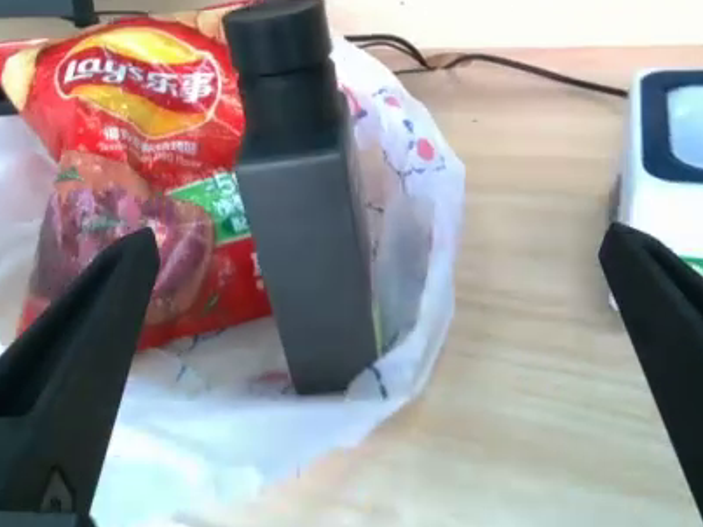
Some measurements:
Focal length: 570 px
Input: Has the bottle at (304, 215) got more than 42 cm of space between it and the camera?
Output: No.
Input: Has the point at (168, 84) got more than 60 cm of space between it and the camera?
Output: No.
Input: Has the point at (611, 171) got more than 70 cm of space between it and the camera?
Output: No.
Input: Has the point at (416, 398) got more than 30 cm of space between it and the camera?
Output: No.
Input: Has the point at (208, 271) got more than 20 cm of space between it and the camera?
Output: Yes.
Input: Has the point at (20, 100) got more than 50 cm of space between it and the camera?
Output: No.
